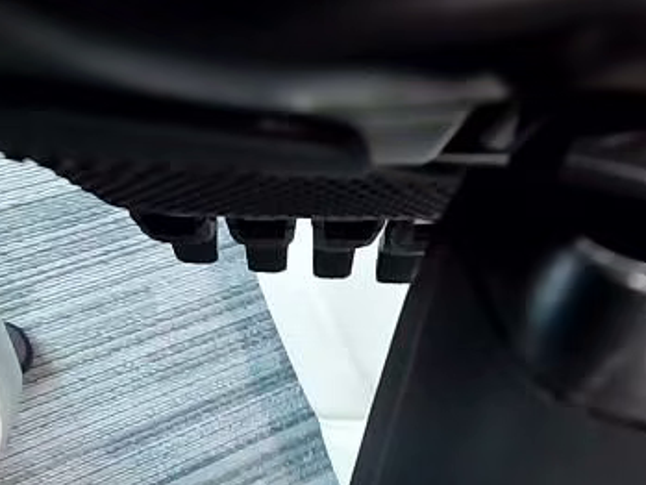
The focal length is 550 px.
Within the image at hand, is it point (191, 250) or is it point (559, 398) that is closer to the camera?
point (559, 398)

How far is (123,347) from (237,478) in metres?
0.189

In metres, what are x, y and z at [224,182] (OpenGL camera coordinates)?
(-0.011, 0.006, -0.063)

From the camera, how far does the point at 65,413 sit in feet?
1.731

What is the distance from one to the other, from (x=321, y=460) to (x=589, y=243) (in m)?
0.611

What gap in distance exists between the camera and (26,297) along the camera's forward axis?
538 millimetres

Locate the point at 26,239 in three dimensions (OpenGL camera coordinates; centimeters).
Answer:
(-29.2, 0.2, -54.8)

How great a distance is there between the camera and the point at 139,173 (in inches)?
2.47

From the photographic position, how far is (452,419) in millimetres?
51

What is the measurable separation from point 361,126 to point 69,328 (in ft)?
1.853

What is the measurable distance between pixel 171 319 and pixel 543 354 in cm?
56.6

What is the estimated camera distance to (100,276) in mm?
564

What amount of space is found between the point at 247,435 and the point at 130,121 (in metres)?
0.579

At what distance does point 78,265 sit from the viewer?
0.559 meters

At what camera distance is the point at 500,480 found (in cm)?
4.8

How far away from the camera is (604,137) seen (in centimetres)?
5.1

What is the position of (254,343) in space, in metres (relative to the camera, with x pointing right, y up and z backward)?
(-0.076, -0.112, -0.603)

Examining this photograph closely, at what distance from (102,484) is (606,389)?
1.937 ft

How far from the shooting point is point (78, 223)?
566 mm

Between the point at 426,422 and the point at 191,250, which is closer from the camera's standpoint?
the point at 426,422

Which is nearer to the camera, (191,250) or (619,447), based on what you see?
(619,447)
